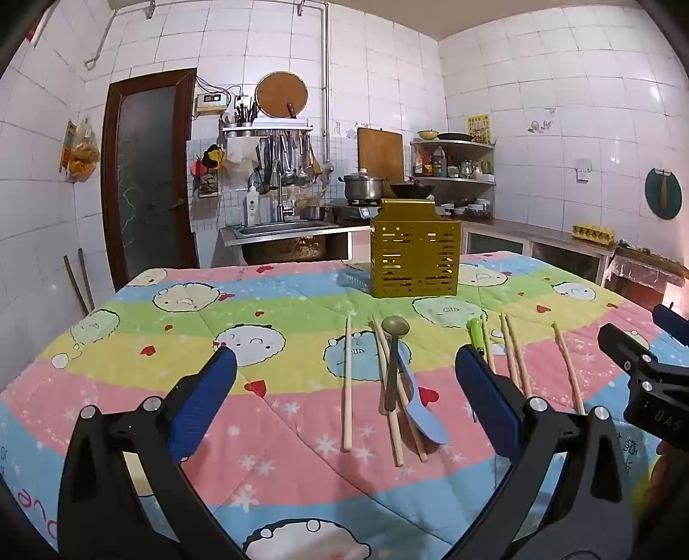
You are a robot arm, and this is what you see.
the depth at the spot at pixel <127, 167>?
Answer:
approximately 116.1 cm
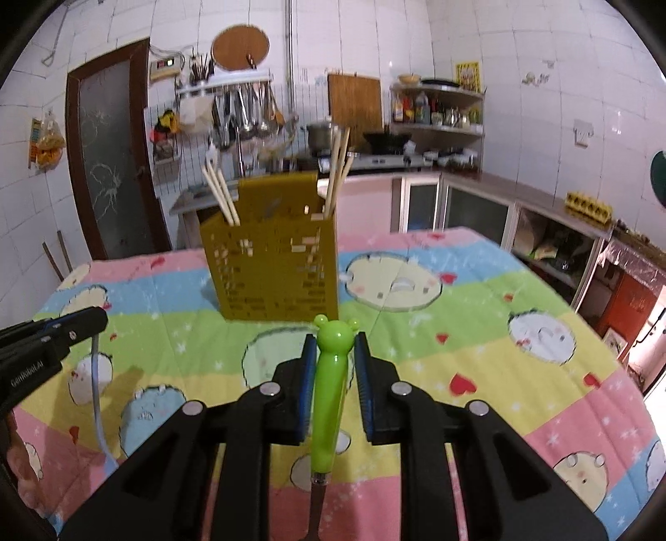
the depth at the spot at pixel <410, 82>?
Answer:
approximately 147.1 cm
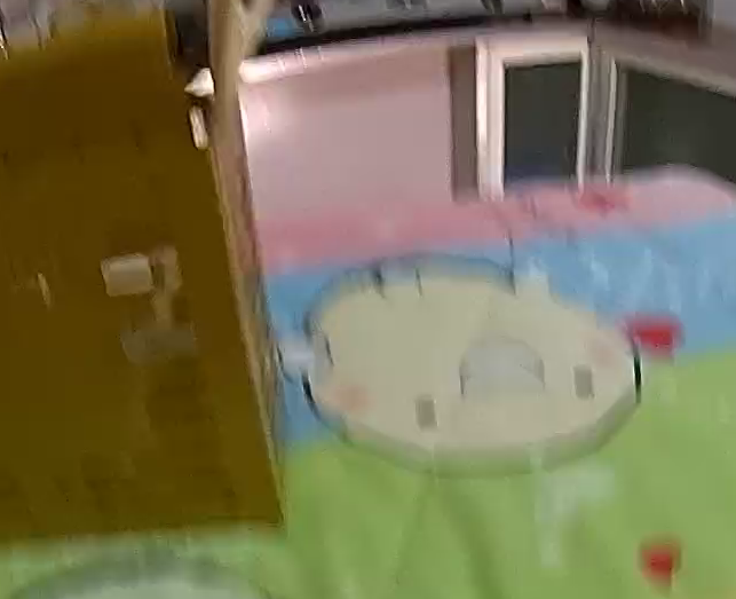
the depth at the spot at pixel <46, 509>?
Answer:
approximately 21.5 cm
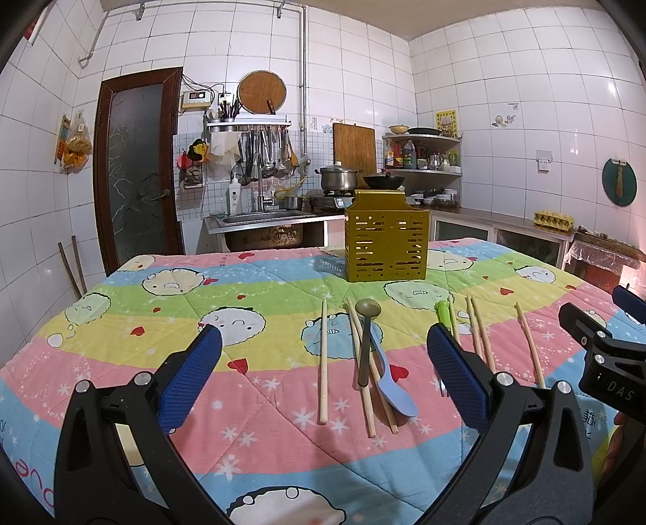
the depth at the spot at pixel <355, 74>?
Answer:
approximately 180.2 cm
